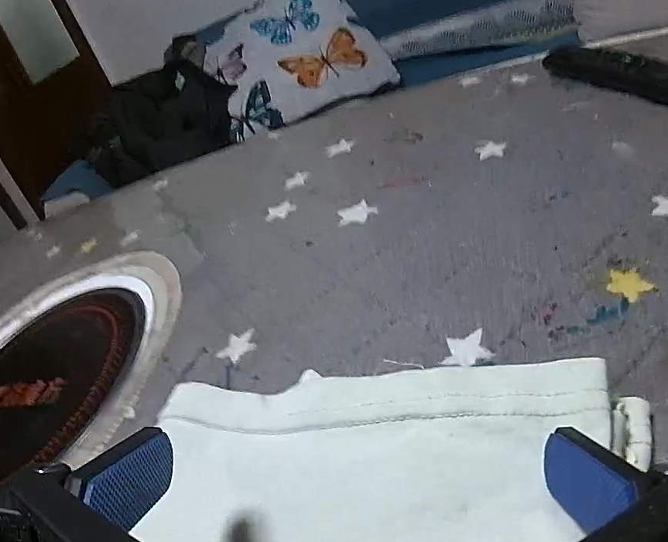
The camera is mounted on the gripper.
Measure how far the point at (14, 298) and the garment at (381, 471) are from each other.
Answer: It comes to 53.1cm.
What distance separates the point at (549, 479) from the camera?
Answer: I'd estimate 11.9cm.
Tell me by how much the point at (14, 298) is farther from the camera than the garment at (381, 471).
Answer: It's 39.2cm farther away.
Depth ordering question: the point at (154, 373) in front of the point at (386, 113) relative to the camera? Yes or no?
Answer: Yes
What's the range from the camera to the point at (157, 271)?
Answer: Roughly 43.1cm from the viewpoint.
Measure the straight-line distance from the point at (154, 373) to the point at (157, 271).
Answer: It's about 13.1cm.
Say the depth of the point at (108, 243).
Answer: Its depth is about 53.3cm.
